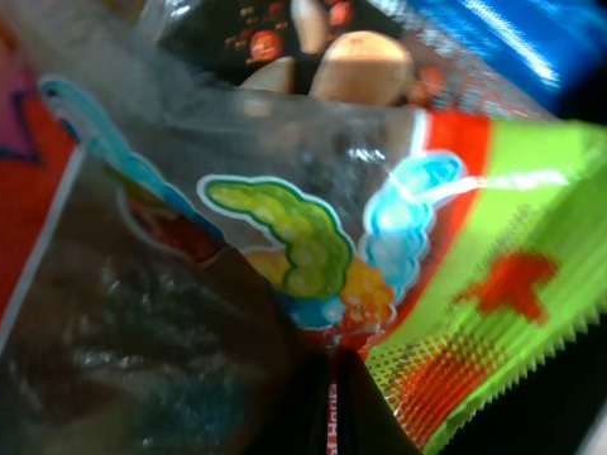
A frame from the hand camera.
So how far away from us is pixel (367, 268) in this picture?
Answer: approx. 4.1 inches
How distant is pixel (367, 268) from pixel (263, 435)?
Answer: approx. 2.1 inches
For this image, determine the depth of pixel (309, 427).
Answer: approx. 2.5 inches
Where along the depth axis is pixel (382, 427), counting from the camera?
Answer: approx. 2.4 inches
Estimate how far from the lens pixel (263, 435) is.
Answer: approx. 2.3 inches
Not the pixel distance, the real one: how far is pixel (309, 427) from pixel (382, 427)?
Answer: approx. 0.5 inches
